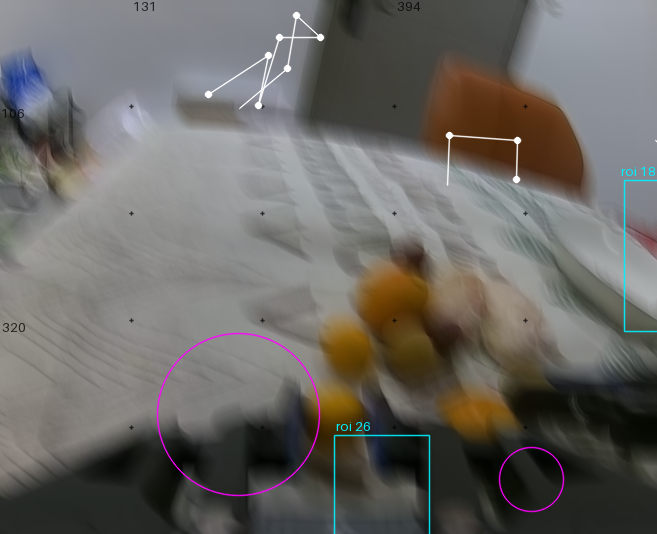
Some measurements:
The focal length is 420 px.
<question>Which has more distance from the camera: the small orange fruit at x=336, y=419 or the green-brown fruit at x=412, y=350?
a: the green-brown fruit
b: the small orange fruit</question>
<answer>a: the green-brown fruit</answer>
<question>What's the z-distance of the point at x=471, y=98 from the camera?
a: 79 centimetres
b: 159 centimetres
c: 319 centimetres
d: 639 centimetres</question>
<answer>a: 79 centimetres</answer>
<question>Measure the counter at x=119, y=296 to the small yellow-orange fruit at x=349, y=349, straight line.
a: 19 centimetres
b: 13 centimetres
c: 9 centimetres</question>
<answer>b: 13 centimetres</answer>
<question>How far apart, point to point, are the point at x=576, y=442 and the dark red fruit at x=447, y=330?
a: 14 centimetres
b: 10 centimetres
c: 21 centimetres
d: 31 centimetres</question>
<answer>b: 10 centimetres</answer>
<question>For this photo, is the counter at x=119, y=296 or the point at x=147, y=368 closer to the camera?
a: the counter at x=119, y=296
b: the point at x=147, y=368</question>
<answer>b: the point at x=147, y=368</answer>
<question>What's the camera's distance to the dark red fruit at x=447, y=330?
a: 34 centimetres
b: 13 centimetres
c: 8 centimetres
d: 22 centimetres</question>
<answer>d: 22 centimetres</answer>
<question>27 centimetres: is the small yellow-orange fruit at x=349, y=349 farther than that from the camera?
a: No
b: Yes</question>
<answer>a: No</answer>
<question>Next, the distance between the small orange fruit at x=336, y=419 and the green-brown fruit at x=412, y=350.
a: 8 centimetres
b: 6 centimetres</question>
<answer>a: 8 centimetres</answer>
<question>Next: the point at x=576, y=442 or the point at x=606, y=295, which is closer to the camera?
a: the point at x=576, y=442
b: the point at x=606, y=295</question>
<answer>a: the point at x=576, y=442</answer>
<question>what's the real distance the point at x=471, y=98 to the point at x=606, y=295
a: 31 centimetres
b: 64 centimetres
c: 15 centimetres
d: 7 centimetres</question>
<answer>b: 64 centimetres</answer>
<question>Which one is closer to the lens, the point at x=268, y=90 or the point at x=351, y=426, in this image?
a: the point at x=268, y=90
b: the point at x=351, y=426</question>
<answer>b: the point at x=351, y=426</answer>
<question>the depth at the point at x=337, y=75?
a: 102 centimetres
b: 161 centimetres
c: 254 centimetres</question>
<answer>b: 161 centimetres</answer>
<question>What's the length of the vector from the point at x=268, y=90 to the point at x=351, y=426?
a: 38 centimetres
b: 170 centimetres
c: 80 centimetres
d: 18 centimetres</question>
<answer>b: 170 centimetres</answer>
